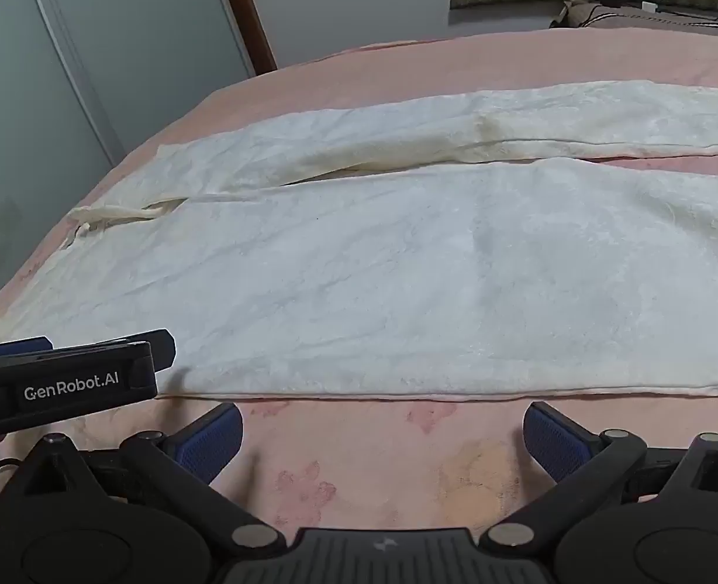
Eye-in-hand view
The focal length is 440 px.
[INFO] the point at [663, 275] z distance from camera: 18.2 cm
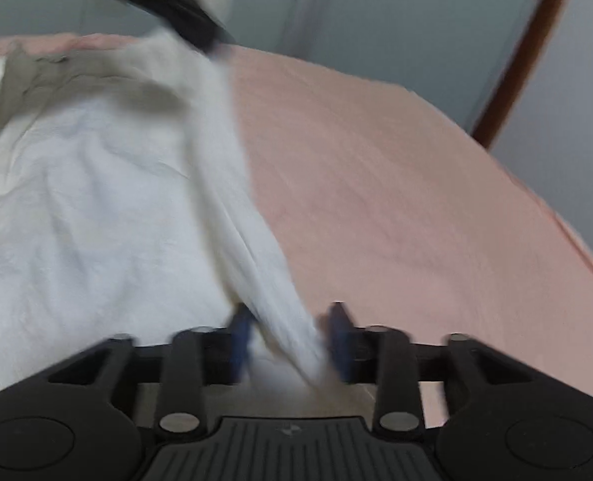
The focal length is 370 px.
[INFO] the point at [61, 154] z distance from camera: 16.8 cm
